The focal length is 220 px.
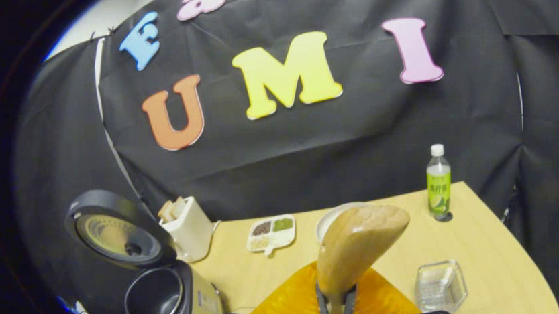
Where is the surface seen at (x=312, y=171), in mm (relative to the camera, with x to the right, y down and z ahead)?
(125, 64, 817)

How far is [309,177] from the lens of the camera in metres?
0.827

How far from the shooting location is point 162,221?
2.078 feet

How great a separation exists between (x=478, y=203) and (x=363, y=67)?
2.083ft

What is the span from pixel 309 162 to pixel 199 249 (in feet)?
1.752

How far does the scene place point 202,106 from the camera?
0.790 meters

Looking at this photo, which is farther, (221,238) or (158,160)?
(158,160)

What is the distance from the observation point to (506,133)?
1.658ft

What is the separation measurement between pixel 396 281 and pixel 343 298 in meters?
0.371

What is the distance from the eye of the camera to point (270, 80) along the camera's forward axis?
2.458 ft

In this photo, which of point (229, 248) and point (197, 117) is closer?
point (229, 248)

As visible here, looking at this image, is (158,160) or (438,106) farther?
(158,160)

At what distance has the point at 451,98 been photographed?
58.1 centimetres

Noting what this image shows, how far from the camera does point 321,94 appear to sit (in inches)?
28.85

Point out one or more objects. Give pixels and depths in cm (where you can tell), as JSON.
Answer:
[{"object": "small clear dish", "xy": [440, 285]}, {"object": "green-labelled bottle", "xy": [438, 183], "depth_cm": 41.1}, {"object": "tabletop", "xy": [492, 306]}, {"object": "white chopstick holder", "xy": [190, 236], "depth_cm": 60.4}, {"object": "white plate", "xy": [331, 216]}, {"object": "wooden spoon", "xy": [358, 243], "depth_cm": 7.5}]

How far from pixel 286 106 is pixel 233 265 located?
63.0 centimetres

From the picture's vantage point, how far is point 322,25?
65.4cm

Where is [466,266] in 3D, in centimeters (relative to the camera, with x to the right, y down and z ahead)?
(36.2, 25.0, 25.5)
